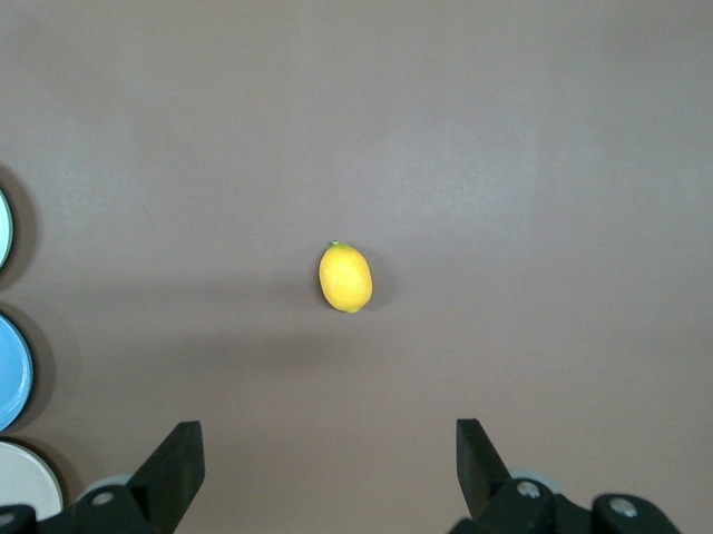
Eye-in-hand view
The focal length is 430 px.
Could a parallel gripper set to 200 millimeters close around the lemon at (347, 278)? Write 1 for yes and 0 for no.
1

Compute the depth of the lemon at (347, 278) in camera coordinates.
Around 52.7 centimeters

